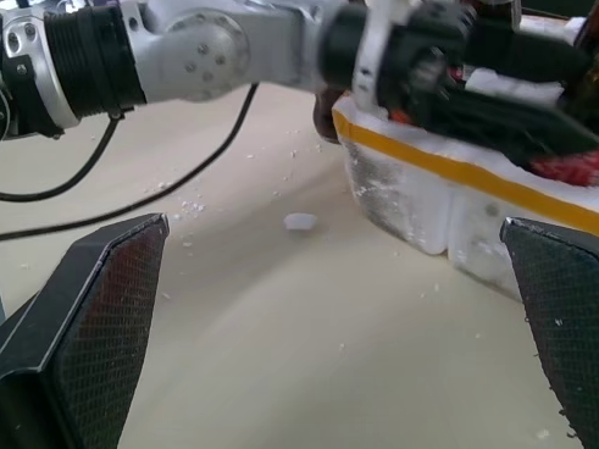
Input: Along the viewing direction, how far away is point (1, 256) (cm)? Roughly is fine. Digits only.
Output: 39
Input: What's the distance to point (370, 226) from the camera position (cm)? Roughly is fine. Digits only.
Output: 38
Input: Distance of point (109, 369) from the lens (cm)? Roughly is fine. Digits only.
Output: 7
